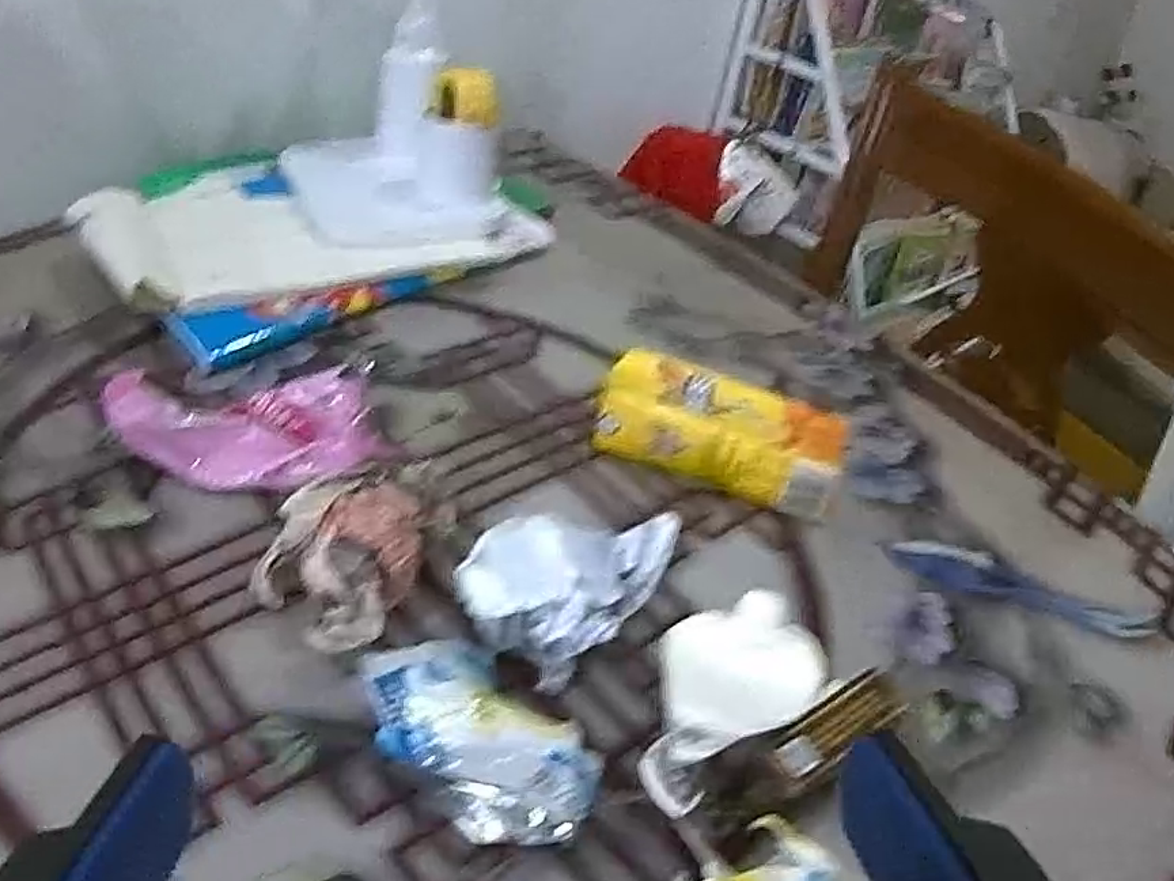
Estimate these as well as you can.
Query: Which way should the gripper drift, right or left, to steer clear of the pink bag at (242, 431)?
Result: right
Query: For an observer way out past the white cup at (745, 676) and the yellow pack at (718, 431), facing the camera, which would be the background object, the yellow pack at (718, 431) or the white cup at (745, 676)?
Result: the white cup
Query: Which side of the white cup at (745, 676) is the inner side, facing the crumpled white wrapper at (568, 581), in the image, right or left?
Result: left
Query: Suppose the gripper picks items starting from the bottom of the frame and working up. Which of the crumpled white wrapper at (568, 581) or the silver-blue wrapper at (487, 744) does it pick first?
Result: the silver-blue wrapper
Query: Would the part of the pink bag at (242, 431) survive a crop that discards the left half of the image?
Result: no
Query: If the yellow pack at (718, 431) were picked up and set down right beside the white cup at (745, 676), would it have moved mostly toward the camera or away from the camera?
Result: toward the camera
